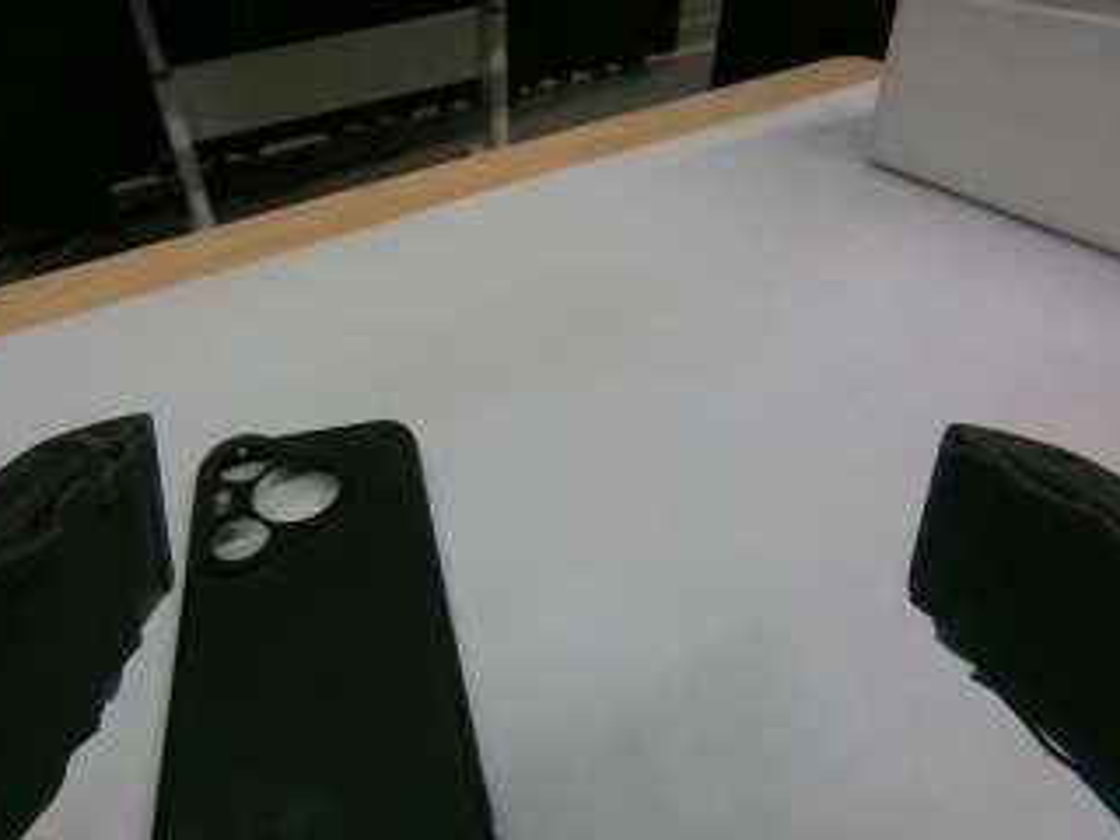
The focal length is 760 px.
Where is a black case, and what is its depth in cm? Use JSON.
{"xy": [323, 645], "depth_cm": 20.9}
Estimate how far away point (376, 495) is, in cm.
25.3
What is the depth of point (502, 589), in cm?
23.2
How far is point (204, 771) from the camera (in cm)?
18.4
